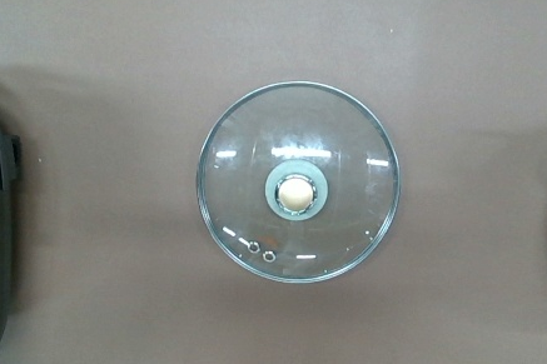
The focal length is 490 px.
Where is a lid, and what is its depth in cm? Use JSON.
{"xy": [298, 179], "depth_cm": 52.5}
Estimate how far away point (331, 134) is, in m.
0.565
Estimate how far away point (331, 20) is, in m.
0.541
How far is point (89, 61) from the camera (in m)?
0.561
